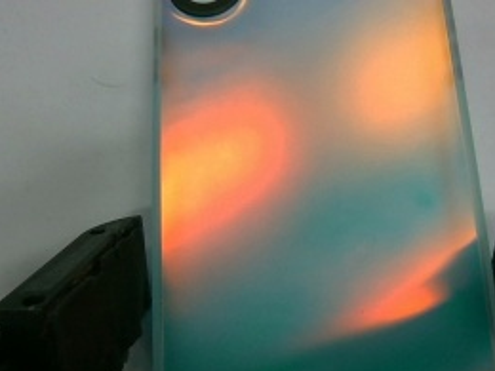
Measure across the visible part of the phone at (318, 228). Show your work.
Physical span ≈ 6.9 cm
Opposite edges: (158, 228), (482, 228)
Span in pixels = 482 - 158 = 324 px
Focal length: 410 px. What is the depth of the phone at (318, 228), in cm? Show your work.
Distance from the camera = focal length · physical span / span in pixels = 410 · 6.9 / 324 = 8.7 cm
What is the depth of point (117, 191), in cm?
10.0
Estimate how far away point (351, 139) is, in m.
0.092
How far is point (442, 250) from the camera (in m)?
0.086
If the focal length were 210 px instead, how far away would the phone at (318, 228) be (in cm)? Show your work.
Distance from the camera = focal length · physical span / span in pixels = 210 · 6.9 / 324 = 4.5 cm
